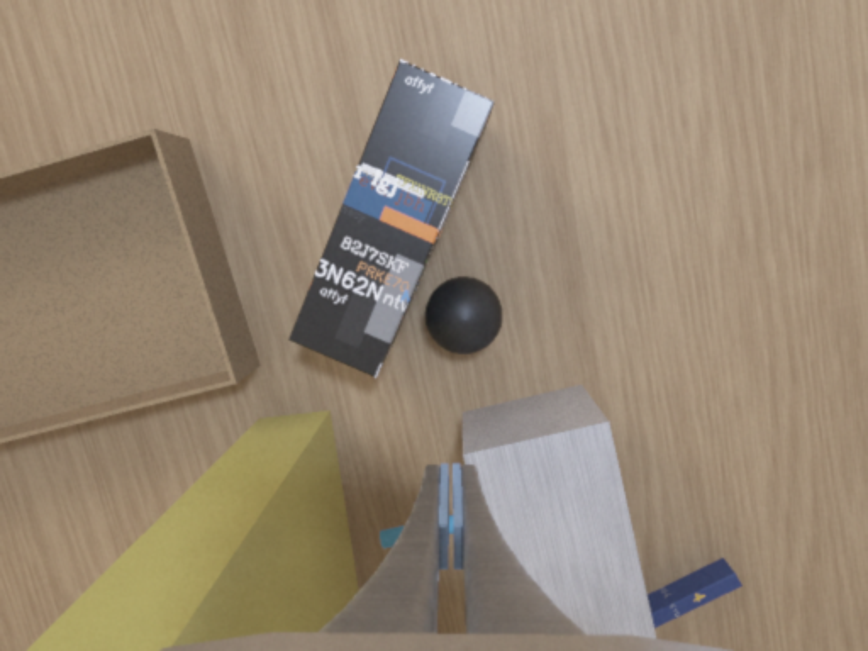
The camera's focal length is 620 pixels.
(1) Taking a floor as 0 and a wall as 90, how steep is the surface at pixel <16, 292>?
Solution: about 0°
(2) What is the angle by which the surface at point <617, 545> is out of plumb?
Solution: about 90°
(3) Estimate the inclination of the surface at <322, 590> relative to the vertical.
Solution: about 0°
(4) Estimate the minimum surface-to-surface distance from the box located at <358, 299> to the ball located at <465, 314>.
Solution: about 7 millimetres
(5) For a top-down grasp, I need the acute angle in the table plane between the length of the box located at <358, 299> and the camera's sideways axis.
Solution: about 67°
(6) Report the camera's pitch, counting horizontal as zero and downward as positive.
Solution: about 80°
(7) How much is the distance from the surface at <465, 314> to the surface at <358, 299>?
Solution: about 53 millimetres
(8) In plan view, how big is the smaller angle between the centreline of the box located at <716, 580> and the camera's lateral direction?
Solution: about 31°
